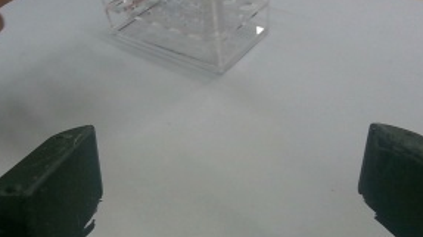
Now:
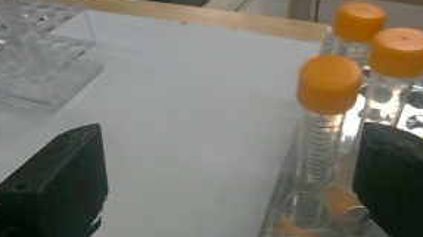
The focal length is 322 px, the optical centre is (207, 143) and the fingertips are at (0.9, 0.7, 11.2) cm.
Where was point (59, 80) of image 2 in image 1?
[226, 41]
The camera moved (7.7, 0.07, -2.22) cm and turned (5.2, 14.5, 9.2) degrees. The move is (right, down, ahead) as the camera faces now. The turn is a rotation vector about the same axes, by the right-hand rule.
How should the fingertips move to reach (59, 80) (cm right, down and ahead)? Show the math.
Match in image 1: (226, 41)
Lens distortion: small
With the camera's turn undone = (226, 41) rotated by (-5.2, -14.5, -9.2) degrees = (130, 75)
Disparity in x = 130 - 59 = 71 px
Pixels from centre = 130 - 207 = -77 px
Depth = (focal length * move right - pixels from centre * move ahead) / disparity = (322 * 7.7 - (-77) * (-2.22)) / 71 = (2479.4 - 170.94) / 71 = 2308.46 / 71 = 32.5 cm
Right of the camera ≈ -15.0 cm
Down from the camera ≈ -6.5 cm
From the fingertips = (right, down, depth) - fingertips = (-15.0, -6.5, 32.5) - (0.9, 0.7, 11.2) = (-15.9, -7.2, 21.3) cm
Between the fingers? no
